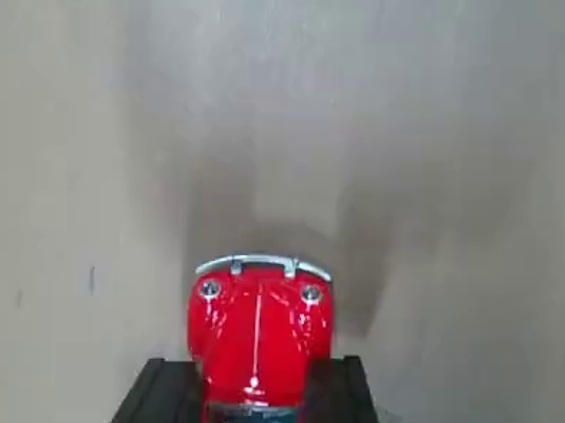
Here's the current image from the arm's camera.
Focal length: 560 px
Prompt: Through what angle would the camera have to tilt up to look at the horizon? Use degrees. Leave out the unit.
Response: 79

